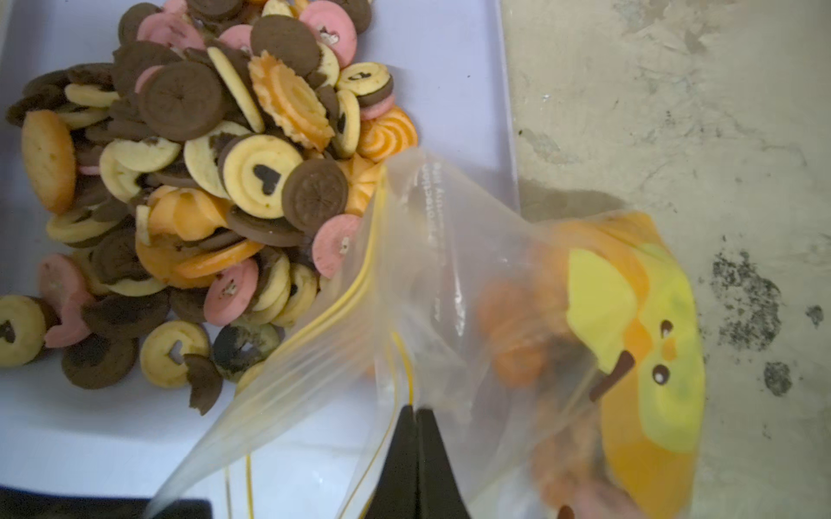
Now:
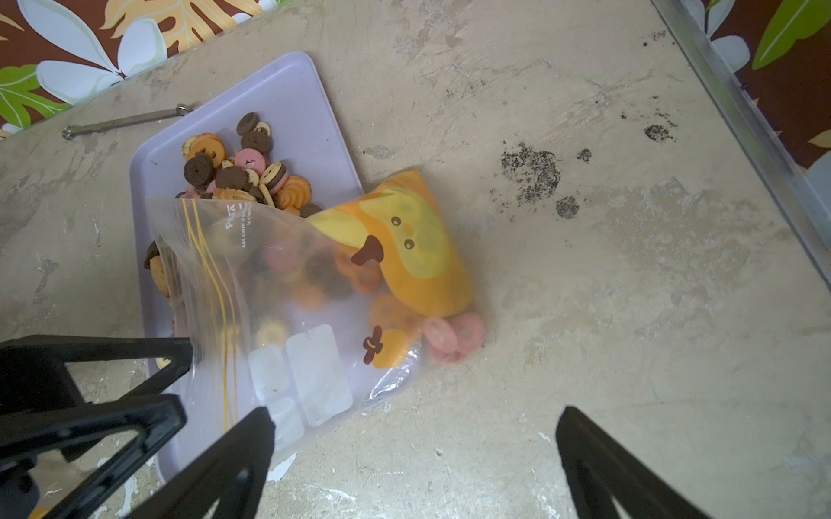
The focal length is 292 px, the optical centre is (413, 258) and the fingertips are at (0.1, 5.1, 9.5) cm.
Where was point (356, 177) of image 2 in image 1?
[512, 169]
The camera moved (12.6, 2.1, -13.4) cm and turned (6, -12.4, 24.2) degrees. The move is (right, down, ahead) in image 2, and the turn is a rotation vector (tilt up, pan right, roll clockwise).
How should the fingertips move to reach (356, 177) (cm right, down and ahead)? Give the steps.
Same point in image 1: (512, 169)
Lens distortion: small
With the camera's turn undone = (512, 169) rotated by (-6, 12.4, -24.2) degrees = (539, 147)
Disparity in x = 539 − 356 = 183 px
Pixels from centre = 539 − 413 = 126 px
Depth = (focal length × move right − pixels from centre × move ahead) ÷ disparity = (292 × 12.6 − 126 × (-13.4)) ÷ 183 = (3679.2 − (-1688.4)) ÷ 183 = 5367.6 ÷ 183 = 29.3 cm
Right of the camera ≈ -5.7 cm
Down from the camera ≈ -7.6 cm
Offset = (right, down, depth) − fingertips = (-5.7, -7.6, 29.3) − (0.1, 5.1, 9.5) = (-5.8, -12.7, 19.8) cm
Between the fingers? no
